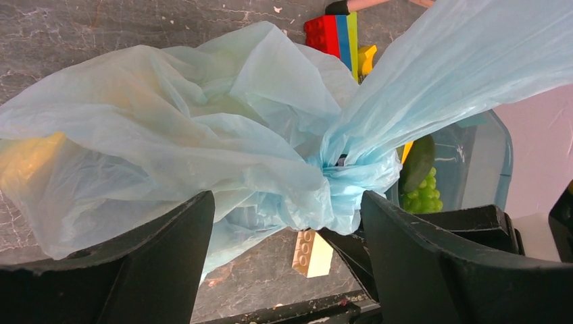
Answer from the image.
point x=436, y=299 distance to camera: 7.4 cm
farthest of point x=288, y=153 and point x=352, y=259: Point x=352, y=259
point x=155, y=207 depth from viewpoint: 15.4 cm
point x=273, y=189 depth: 15.4 cm
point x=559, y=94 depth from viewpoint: 62.2 cm
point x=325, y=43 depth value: 33.0 cm
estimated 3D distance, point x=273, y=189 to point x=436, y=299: 9.5 cm
